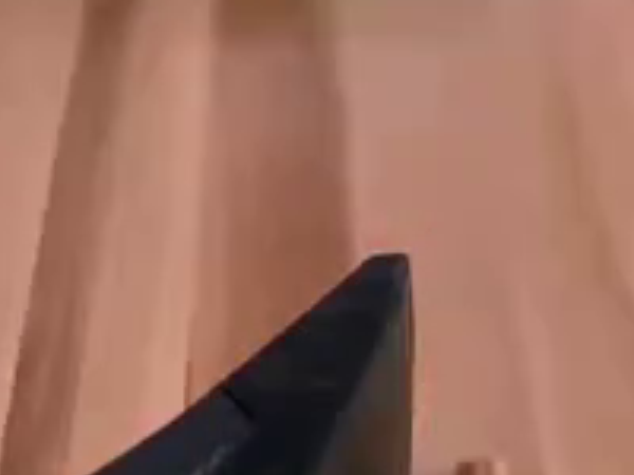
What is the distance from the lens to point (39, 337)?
0.284m

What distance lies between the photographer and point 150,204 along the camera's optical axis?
303 mm

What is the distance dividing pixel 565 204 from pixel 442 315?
0.050m

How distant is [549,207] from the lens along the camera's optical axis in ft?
0.946

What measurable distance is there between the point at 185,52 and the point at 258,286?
9.2 cm

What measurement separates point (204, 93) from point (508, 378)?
13.2 cm

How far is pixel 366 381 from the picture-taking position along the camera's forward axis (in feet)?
0.257

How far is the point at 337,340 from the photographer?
0.278 ft

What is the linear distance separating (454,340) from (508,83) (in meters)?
0.090

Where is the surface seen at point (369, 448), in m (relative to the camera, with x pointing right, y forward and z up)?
(0.004, 0.081, -0.016)

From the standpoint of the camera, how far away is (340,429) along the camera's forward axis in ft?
0.234

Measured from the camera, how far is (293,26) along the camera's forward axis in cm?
33.7

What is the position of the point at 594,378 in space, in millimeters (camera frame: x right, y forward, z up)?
(71, 259, -36)

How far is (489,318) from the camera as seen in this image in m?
0.271

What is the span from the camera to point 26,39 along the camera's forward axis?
34.6cm

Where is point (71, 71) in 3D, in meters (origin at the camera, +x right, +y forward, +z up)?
(-0.077, 0.336, 0.054)
